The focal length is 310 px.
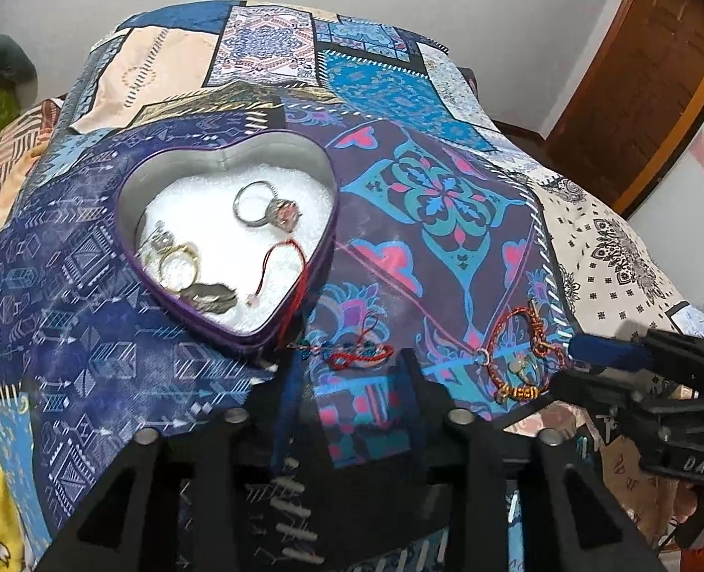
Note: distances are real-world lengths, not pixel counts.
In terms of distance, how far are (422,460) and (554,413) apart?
0.128 meters

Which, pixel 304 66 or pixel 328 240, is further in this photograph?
pixel 304 66

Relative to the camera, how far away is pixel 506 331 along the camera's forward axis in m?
0.169

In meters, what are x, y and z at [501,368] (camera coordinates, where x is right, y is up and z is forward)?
(0.083, -0.046, 0.154)

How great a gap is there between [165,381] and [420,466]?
0.099 metres

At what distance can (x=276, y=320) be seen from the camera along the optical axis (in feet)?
0.328

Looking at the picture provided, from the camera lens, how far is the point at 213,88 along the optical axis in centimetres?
30.7

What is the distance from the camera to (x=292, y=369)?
0.104 metres

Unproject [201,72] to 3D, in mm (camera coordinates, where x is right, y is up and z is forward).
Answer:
(-221, 311, 331)

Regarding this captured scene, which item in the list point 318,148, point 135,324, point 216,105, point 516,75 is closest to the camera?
point 135,324

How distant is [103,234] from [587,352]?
0.940 ft

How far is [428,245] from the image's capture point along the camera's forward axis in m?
0.164

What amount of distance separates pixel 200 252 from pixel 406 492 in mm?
128

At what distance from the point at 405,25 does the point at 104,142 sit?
4.692 ft

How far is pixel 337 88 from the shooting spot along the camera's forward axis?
0.387m

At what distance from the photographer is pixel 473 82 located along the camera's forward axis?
3.909 ft

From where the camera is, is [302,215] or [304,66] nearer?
[302,215]

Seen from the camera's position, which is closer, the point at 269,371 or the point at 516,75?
the point at 269,371

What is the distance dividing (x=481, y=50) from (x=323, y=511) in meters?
1.807

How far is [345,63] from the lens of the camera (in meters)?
0.428

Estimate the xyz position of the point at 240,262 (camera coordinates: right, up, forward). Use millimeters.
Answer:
(-42, 9, 112)

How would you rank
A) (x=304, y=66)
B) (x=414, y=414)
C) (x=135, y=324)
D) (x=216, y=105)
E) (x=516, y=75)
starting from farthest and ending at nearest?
(x=516, y=75) > (x=304, y=66) > (x=216, y=105) > (x=135, y=324) > (x=414, y=414)

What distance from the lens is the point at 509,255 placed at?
183 mm
